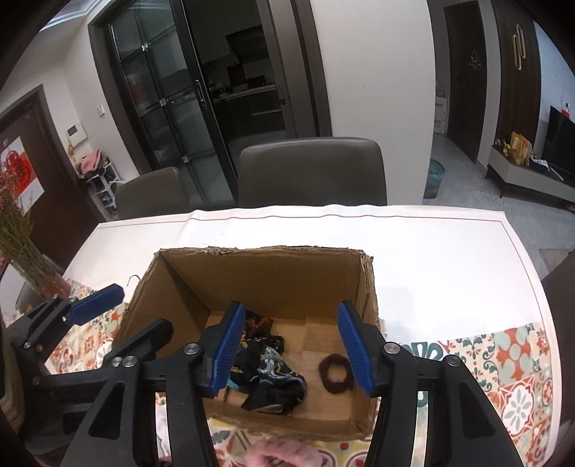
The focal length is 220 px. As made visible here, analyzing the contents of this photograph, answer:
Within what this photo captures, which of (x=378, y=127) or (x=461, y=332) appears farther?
(x=378, y=127)

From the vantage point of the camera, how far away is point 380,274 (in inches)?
13.09

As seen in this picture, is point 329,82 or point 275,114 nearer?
point 329,82

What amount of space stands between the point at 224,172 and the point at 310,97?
32.05 inches

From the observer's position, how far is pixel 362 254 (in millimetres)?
179

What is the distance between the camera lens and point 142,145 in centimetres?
138.6

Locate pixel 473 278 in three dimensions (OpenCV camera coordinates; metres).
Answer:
(0.313, 0.053, 0.282)

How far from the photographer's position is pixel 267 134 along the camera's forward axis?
9.636 feet

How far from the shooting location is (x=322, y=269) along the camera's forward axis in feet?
0.668

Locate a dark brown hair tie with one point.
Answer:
(336, 372)

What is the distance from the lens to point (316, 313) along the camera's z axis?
274mm

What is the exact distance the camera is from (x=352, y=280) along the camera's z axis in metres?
0.210

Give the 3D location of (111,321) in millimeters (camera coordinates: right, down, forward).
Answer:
(-398, 164, 351)

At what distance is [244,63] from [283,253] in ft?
12.031

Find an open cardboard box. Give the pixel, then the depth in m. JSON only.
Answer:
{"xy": [262, 277], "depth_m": 0.228}

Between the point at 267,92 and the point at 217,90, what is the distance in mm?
880

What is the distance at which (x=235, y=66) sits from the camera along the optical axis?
2488mm

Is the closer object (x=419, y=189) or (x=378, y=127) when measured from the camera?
(x=378, y=127)

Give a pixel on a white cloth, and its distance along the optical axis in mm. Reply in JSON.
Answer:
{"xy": [431, 258], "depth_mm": 330}

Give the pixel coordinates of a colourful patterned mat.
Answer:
(503,377)

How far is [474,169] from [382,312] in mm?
2593
